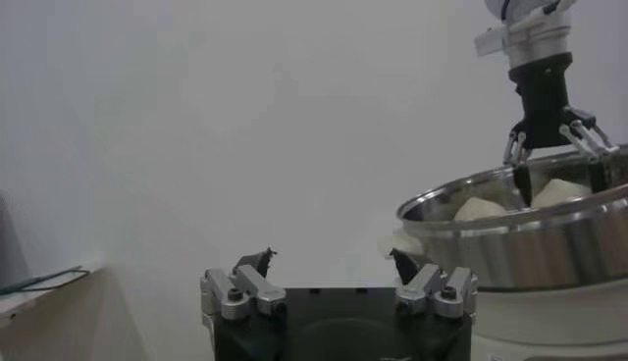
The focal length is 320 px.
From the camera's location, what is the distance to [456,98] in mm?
734

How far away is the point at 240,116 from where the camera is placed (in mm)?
694

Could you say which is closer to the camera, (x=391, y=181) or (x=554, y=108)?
(x=554, y=108)

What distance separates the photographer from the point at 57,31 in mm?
666

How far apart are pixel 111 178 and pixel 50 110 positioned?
0.189 metres

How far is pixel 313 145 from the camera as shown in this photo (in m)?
0.708

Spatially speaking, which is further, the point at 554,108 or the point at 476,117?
the point at 476,117

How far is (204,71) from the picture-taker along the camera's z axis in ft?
2.241

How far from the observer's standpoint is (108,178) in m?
0.693

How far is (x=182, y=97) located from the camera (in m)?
0.685

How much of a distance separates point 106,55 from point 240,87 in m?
0.288

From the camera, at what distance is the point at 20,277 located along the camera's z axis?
2.317 ft

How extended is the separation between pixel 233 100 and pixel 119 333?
576mm

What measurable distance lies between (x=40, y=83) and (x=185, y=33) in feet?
1.063

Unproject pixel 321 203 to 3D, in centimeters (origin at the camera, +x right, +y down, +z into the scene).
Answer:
(1.6, 3.9, 71.8)

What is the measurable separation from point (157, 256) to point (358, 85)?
0.579m

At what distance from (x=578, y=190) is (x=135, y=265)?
81.2 centimetres

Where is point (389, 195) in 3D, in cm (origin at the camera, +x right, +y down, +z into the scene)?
(16.8, 2.2, 72.7)

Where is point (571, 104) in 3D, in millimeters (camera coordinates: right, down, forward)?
(606, -191, 755)

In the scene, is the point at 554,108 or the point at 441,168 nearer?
the point at 554,108

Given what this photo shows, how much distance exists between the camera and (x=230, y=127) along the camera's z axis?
694 millimetres
